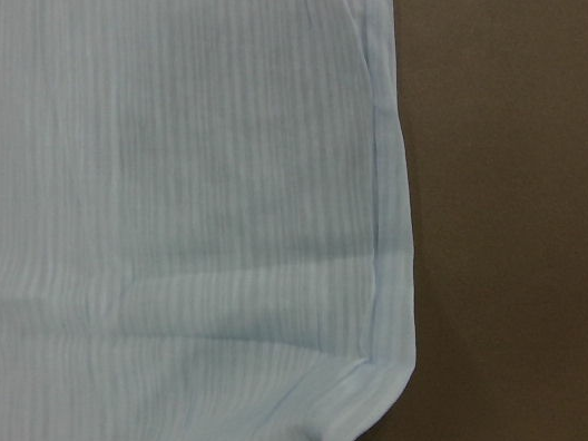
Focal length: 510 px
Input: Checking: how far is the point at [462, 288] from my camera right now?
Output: 218 mm
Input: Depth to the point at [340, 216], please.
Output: 225 mm
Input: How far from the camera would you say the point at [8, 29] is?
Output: 249 mm
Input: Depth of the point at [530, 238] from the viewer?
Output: 217 mm
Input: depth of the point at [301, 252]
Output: 226 mm
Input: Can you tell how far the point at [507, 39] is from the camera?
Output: 224 mm
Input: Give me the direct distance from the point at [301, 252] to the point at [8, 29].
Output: 182 mm
